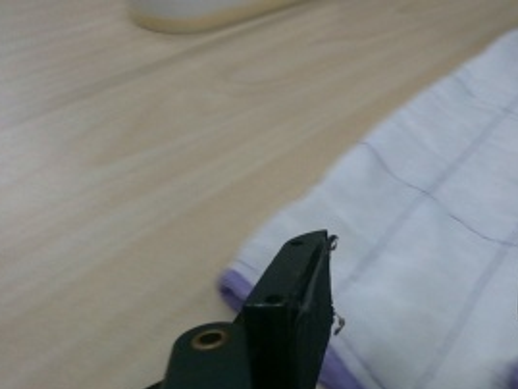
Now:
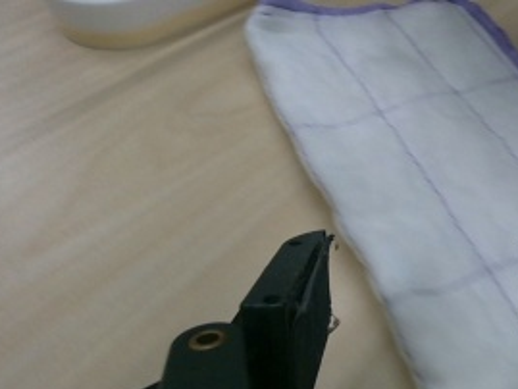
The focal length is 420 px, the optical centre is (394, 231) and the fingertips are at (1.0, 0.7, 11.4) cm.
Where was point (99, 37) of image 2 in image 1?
[160, 21]
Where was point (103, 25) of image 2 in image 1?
[164, 12]
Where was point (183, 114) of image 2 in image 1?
[223, 80]
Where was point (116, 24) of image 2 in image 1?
[176, 11]
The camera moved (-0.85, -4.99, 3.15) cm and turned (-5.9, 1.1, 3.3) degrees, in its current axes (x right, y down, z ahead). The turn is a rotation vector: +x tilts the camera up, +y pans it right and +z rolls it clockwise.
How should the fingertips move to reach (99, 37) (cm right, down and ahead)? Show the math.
In image 1: (160, 21)
Lens distortion: small
Without the rotation = (160, 21) rotated by (5.9, -1.1, -3.3) degrees = (121, -24)
Parallax in y = -24 - 37 = -61 px
Pixels from centre = -24 - 231 = -255 px
Depth = (focal length · move down - pixels from centre · move ahead) / parallax = (420 · (-4.99) - (-255) · 3.15) / (-61) = (-2095.8 - (-803.25)) / (-61) = -1292.55 / (-61) = 21.2 cm
Right of the camera ≈ -15.1 cm
Down from the camera ≈ -10.0 cm
From the fingertips = (right, down, depth) - fingertips = (-15.1, -10.0, 21.2) - (1.0, 0.7, 11.4) = (-16.1, -10.7, 9.8) cm
Between the fingers? no
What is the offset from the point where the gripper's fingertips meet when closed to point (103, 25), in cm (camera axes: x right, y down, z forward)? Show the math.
In image 1: (164, 12)
Lens distortion: small
Without the rotation = (164, 12) rotated by (5.9, -1.1, -3.3) degrees = (124, -34)
Parallax in y = -34 - 25 = -59 px
Pixels from centre = -34 - 231 = -265 px
Depth = (focal length · move down - pixels from centre · move ahead) / parallax = (420 · (-4.99) - (-265) · 3.15) / (-59) = (-2095.8 - (-834.75)) / (-59) = -1261.05 / (-59) = 21.4 cm
Right of the camera ≈ -15.1 cm
Down from the camera ≈ -10.6 cm
From the fingertips = (right, down, depth) - fingertips = (-15.1, -10.6, 21.4) - (1.0, 0.7, 11.4) = (-16.1, -11.3, 10.0) cm
Between the fingers? no
